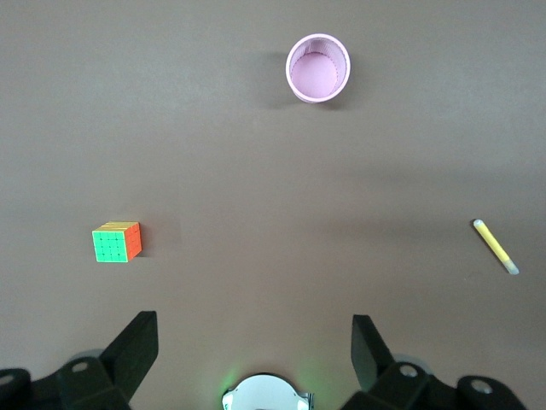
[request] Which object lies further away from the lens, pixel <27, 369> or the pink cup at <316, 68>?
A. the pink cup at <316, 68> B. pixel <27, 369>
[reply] B
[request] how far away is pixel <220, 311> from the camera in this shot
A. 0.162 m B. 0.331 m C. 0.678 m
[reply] C
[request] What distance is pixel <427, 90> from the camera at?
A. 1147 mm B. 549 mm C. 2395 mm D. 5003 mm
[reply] B
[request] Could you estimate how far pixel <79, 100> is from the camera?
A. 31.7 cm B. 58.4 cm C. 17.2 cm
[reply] B
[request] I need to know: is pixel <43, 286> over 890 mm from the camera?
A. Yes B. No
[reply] B
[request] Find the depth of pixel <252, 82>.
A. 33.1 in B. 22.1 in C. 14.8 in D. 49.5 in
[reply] B
